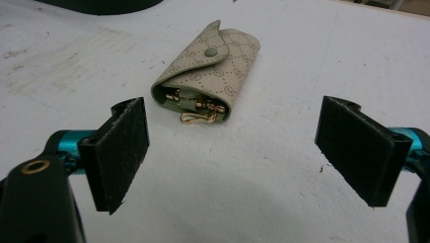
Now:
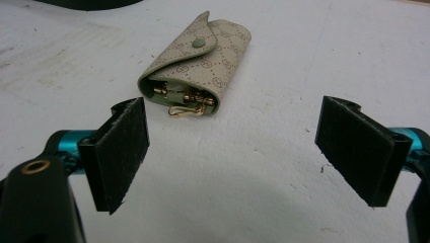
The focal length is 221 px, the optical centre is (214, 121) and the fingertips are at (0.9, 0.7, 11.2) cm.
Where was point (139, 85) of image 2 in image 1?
[152, 91]
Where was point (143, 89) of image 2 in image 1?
[156, 95]
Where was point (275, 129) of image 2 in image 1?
[284, 138]
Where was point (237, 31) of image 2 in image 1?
[247, 41]
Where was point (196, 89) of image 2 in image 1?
[208, 97]
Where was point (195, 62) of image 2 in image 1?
[207, 70]
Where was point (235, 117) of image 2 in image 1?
[245, 126]
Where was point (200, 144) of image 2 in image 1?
[211, 151]
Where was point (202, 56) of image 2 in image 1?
[214, 65]
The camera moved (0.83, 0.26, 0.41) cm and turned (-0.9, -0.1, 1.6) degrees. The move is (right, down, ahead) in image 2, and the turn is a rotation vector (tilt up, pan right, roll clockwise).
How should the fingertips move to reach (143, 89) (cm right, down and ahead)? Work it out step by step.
Same point in image 1: (156, 95)
Lens distortion: small
With the camera's turn undone = (156, 95) rotated by (0.9, 0.1, -1.6) degrees = (156, 93)
Shift in x = 156 - 143 = 13 px
Pixels from centre = 156 - 214 = -58 px
Depth = (focal length * move right - pixels from centre * move ahead) / shift = (221 * 0.83 - (-58) * 0.41) / 13 = (183.43 - (-23.78)) / 13 = 207.21 / 13 = 15.9 cm
Right of the camera = (x - centre x) * depth / focal length = (143 - 214) * 15.9 / 221 = -5.1 cm
Down from the camera = (y - centre y) * depth / focal length = (89 - 121) * 15.9 / 221 = -2.3 cm
Offset = (right, down, depth) - fingertips = (-5.1, -2.3, 15.9) - (0.9, 0.7, 11.2) = (-6.0, -3.0, 4.7) cm
If I closed now, would that point be between the fingertips? no
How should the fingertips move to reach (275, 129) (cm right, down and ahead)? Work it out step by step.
Same point in image 1: (284, 138)
Lens distortion: small
With the camera's turn undone = (284, 138) rotated by (0.9, 0.1, -1.6) degrees = (285, 133)
Shift in x = 285 - 275 = 10 px
Pixels from centre = 285 - 214 = 71 px
Depth = (focal length * move right - pixels from centre * move ahead) / shift = (221 * 0.83 - 71 * 0.41) / 10 = (183.43 - 29.11) / 10 = 154.32 / 10 = 15.4 cm
Right of the camera = (x - centre x) * depth / focal length = (275 - 214) * 15.4 / 221 = 4.3 cm
Down from the camera = (y - centre y) * depth / focal length = (129 - 121) * 15.4 / 221 = 0.6 cm
Offset = (right, down, depth) - fingertips = (4.3, 0.6, 15.4) - (0.9, 0.7, 11.2) = (3.4, -0.1, 4.2) cm
If I closed now, would that point be between the fingertips? no
